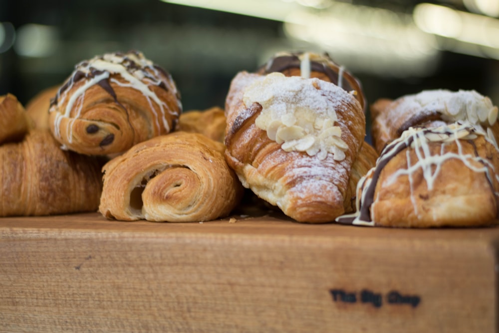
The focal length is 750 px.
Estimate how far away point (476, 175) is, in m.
0.46
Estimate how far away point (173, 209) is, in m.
0.51
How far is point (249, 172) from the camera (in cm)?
51.2
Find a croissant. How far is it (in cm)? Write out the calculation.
Location: (294, 142)
Endpoints: (244, 72), (342, 212)
Span in the image = sqrt((342 - 244)^2 + (212 - 72)^2) = 171 px
Actual span: about 11.5 cm
Depth = focal length * actual span / span in the image = 750 * 11.5 / 171 = 50.4 cm
